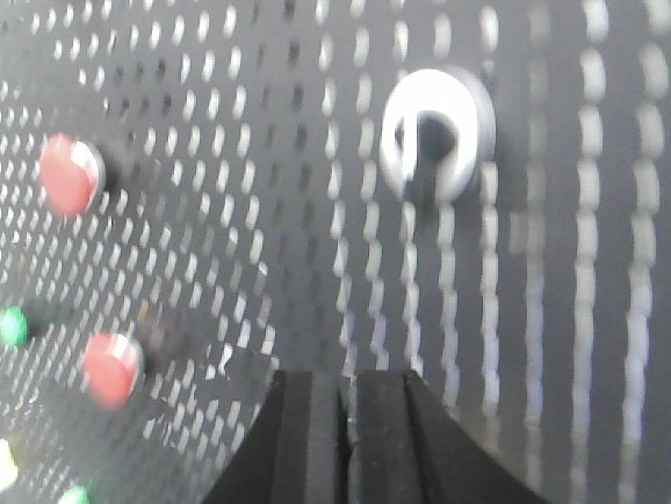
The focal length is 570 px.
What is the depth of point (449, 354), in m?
0.228
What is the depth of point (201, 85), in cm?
25.9
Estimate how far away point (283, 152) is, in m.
0.244
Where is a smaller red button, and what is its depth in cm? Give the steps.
Position in the image: (114, 357)
Opposite edges: (84, 371), (143, 371)
Apparent size = 143 - 84 = 59 px
Real size: about 3.4 cm
Distance from the camera = focal length * real size / apparent size = 570 * 3.4 / 59 = 32.8 cm
